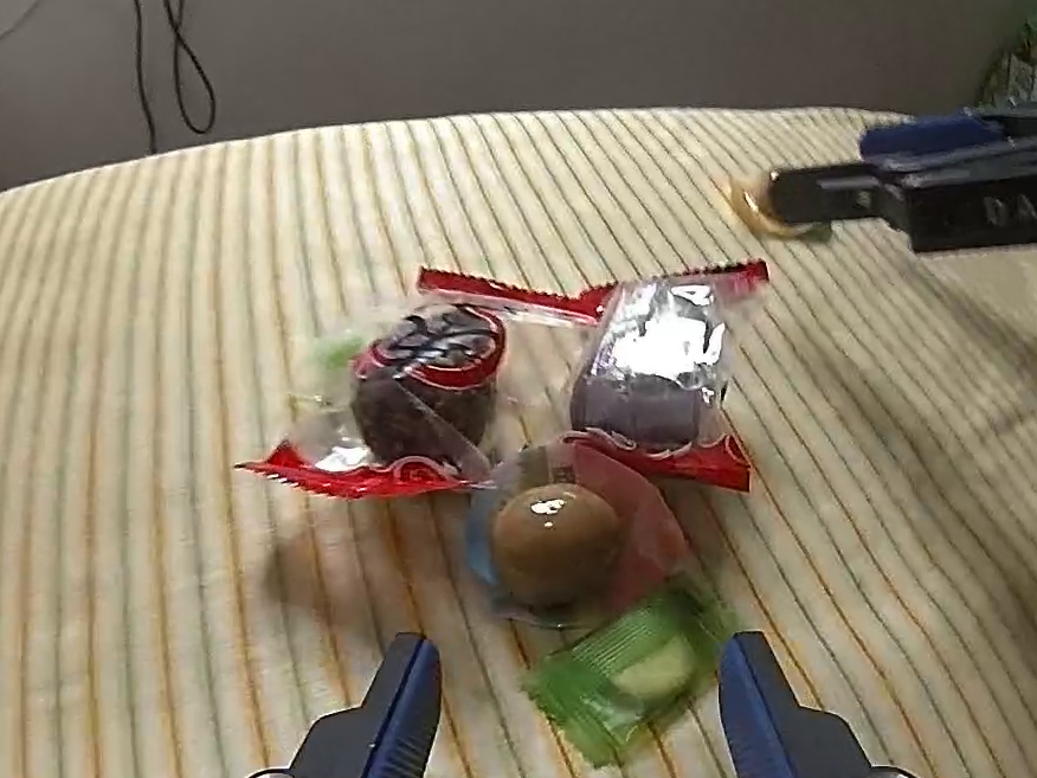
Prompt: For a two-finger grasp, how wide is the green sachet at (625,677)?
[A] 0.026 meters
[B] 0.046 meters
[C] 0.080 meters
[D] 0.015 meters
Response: A

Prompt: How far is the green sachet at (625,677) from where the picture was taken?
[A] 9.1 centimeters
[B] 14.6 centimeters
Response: B

